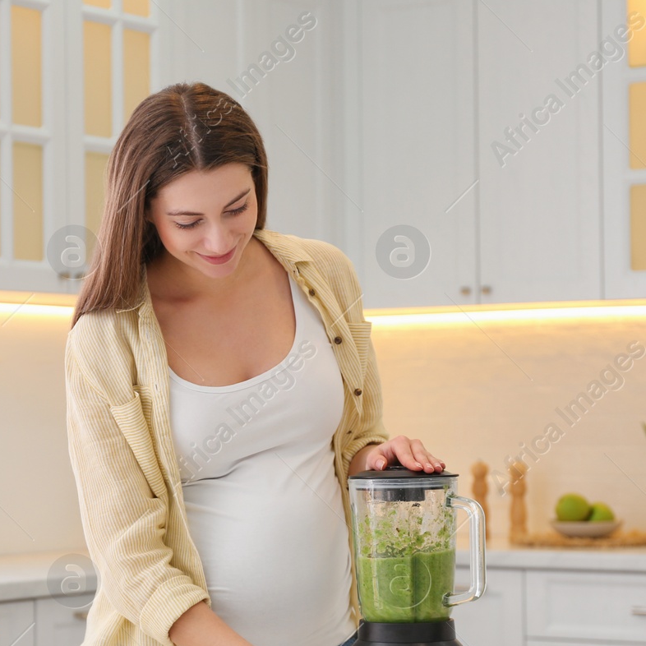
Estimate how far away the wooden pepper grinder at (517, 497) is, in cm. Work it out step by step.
Opposite edges: (517, 460), (518, 544)
Real size ≈ 25.1 cm
Size in pixels = √((518 − 517)² + (544 − 460)²) = 84 px
Focal length ≈ 1220 px
Depth = focal length × real size / size in pixels = 1220 × 25.1 / 84 = 364.5 cm
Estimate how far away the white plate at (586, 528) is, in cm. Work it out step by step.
Opposite edges: (551, 524), (621, 524)
Real size ≈ 19.6 cm
Size in pixels = 621 − 551 = 70 px
Depth = focal length × real size / size in pixels = 1220 × 19.6 / 70 = 341.6 cm
